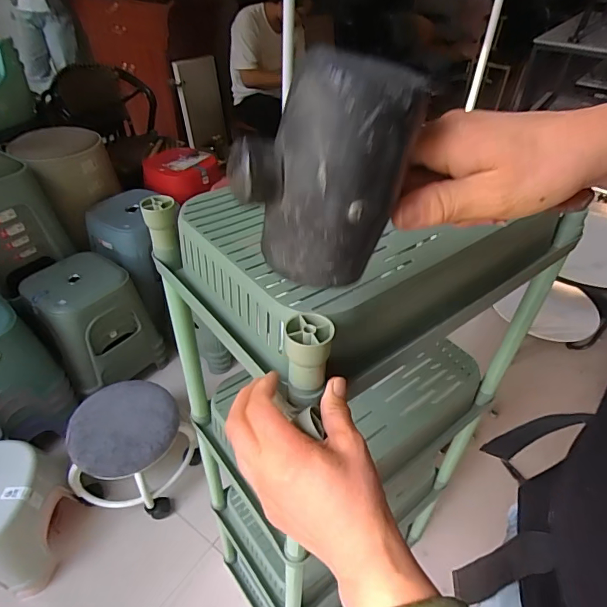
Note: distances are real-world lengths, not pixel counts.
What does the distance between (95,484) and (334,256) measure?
135.8cm

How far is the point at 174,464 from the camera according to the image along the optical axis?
1.342 m

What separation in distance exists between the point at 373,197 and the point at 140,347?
1524 mm

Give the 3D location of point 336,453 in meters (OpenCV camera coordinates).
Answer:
(0.021, 0.095, 0.275)

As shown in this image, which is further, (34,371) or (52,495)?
(34,371)

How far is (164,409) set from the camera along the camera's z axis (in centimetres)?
125.6

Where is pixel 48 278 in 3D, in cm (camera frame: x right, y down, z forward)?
(-86.7, -8.5, 147.0)

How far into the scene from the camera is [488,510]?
121.6 centimetres

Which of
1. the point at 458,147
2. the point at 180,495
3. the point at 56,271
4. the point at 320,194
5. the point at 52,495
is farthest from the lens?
the point at 56,271

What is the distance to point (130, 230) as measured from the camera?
1579mm

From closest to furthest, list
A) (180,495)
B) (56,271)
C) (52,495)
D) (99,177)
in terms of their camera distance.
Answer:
1. (52,495)
2. (180,495)
3. (56,271)
4. (99,177)

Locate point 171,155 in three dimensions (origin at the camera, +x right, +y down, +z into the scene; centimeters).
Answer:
(-59.8, -67.2, 196.7)

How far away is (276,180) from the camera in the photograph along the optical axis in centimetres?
21.0

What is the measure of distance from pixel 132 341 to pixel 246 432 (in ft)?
4.519

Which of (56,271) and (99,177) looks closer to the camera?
(56,271)

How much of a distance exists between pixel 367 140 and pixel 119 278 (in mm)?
1448

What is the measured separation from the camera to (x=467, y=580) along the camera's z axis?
1.378 feet

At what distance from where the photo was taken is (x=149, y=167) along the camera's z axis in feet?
6.208

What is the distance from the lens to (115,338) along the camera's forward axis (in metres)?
1.487

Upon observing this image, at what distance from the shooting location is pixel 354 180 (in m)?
0.197

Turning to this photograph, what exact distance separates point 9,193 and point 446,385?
1.517 m

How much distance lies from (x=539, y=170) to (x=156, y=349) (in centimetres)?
158.3
